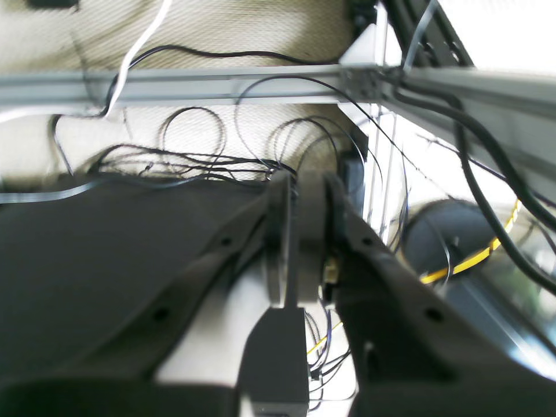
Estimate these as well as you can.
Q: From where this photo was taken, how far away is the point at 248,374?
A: Roughly 26.2 cm
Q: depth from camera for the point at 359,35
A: Roughly 52.6 cm
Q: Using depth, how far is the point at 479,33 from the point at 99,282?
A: Roughly 71.7 cm
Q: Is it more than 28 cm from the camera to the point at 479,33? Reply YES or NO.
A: YES
